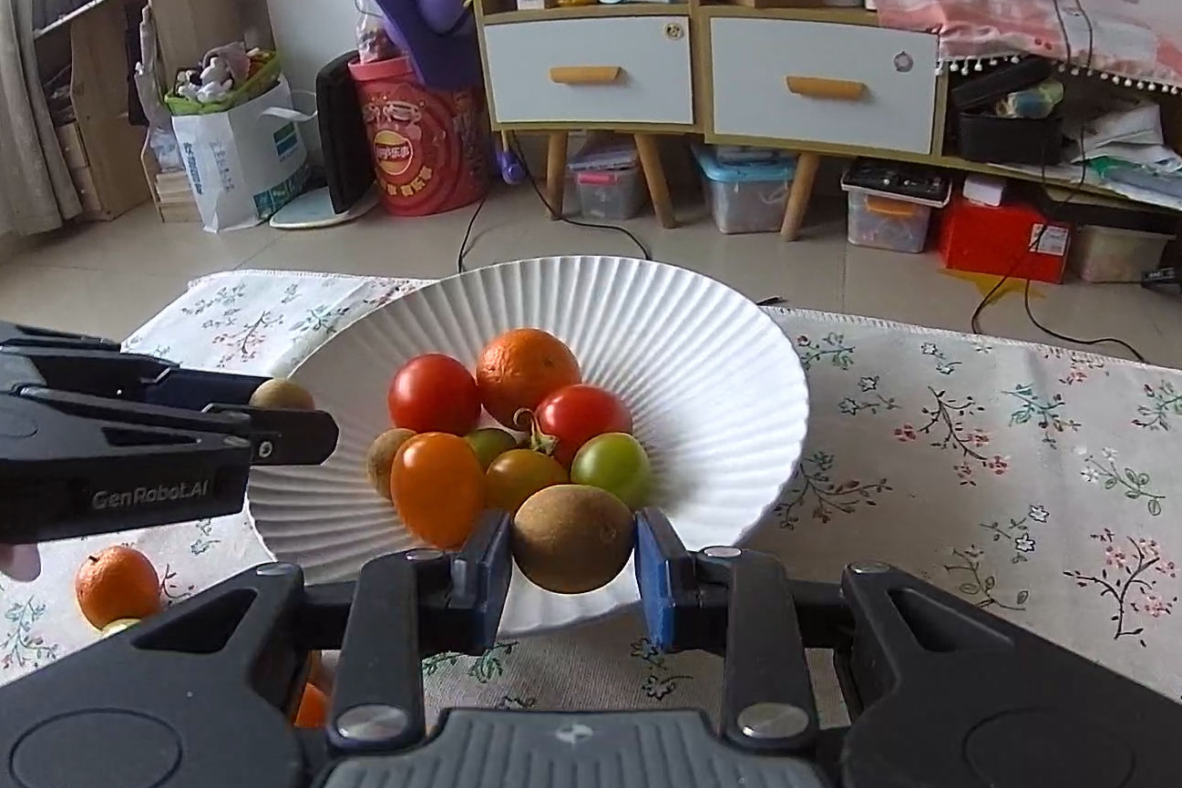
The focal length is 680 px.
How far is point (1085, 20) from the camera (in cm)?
72.8
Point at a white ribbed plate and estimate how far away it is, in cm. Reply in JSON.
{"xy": [711, 383], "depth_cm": 26.2}
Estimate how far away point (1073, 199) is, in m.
0.857
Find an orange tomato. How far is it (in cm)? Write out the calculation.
Position in the image: (437, 481)
Endpoints: (391, 491), (484, 491)
Apparent span = 484 - 391 = 93 px
Actual span: about 3.1 cm
Distance = focal length * actual span / apparent span = 680 * 3.1 / 93 = 22.7 cm
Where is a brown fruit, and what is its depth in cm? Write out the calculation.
Position in the image: (574, 530)
Endpoints: (571, 485), (571, 593)
Apparent span = 593 - 485 = 108 px
Actual span: about 2.2 cm
Distance = focal length * actual span / apparent span = 680 * 2.2 / 108 = 13.9 cm
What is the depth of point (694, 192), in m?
1.238
